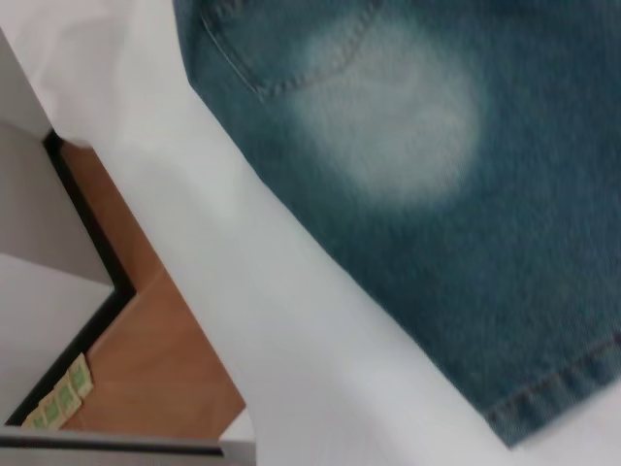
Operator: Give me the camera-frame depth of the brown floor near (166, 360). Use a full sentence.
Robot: The brown floor near (166, 360) sits 140.7 cm from the camera.
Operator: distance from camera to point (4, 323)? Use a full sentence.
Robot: From the viewpoint of this photo, point (4, 323) is 139.2 cm away.
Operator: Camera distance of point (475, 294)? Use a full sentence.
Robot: In this image, the depth of point (475, 294) is roughly 28.4 cm.
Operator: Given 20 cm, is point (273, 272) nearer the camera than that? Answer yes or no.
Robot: No.
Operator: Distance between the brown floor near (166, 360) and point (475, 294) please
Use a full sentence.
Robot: The brown floor near (166, 360) and point (475, 294) sit about 123.6 cm from each other.
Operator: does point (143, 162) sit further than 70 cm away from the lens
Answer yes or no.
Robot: No.
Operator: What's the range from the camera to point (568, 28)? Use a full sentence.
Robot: Along the camera's viewing axis, point (568, 28) is 30.4 cm out.
